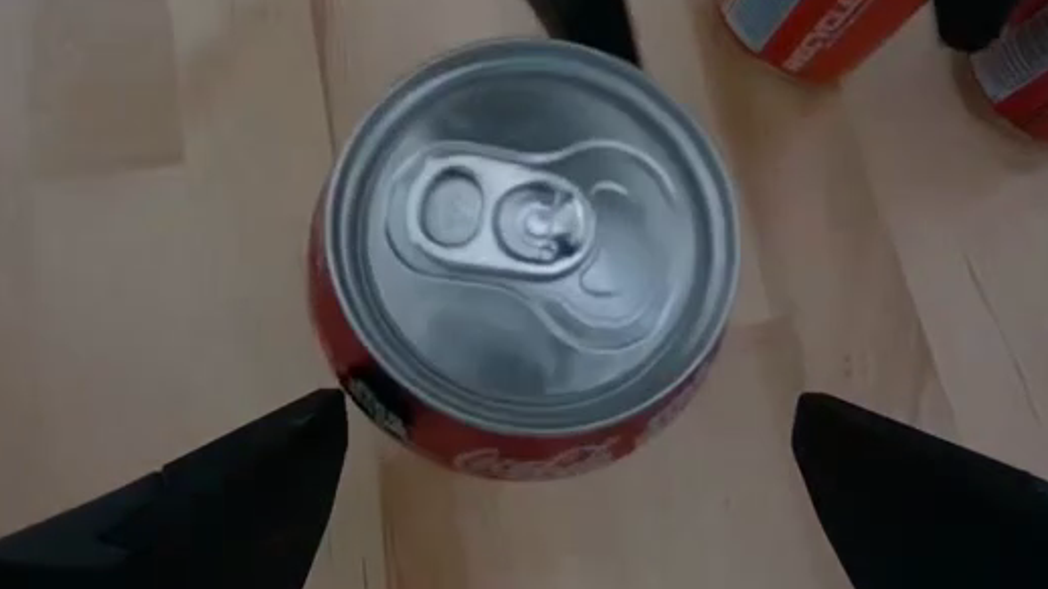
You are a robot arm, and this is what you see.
grip width for the placed can at 525,256: 5 centimetres
lens-to-placed can at 525,256 distance: 8 centimetres
